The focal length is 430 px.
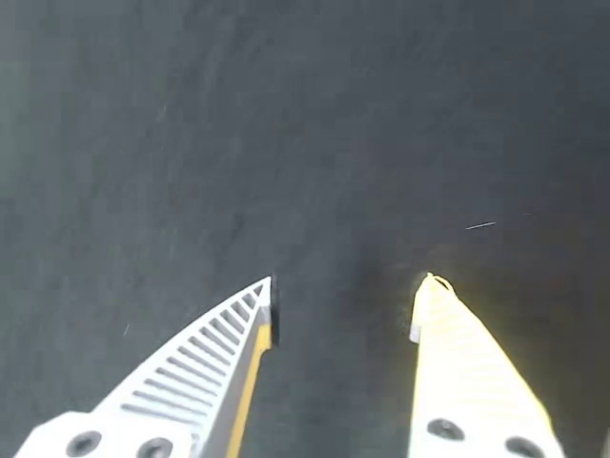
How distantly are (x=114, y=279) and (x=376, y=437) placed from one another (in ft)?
0.398

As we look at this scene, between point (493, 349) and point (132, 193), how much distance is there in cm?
14.4

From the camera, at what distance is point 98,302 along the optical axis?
180 millimetres

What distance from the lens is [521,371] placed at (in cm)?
16.0

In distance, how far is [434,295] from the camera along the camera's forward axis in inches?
4.70

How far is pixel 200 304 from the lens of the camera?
0.574ft

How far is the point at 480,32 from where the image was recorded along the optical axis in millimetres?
163

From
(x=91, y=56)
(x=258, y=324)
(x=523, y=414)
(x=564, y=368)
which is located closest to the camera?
(x=523, y=414)

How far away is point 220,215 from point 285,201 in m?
0.027

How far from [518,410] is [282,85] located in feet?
0.445

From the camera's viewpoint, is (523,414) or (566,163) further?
(566,163)

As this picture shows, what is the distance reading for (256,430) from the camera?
0.563 ft

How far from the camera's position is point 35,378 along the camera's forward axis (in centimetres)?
18.4

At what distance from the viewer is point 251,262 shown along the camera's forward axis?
17.2cm

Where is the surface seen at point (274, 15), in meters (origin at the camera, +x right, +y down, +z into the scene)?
(-0.008, -0.082, 0.171)

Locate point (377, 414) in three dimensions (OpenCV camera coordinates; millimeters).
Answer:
(32, 73, 166)

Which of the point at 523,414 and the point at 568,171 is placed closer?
the point at 523,414

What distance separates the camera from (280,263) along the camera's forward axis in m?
0.171

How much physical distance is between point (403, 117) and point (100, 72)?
12.4cm

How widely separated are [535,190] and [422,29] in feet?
0.241

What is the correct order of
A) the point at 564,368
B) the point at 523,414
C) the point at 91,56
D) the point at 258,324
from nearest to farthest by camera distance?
the point at 523,414 < the point at 258,324 < the point at 564,368 < the point at 91,56

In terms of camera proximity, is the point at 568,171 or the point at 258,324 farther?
the point at 568,171

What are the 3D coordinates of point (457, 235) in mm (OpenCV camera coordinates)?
(61, 4, 163)
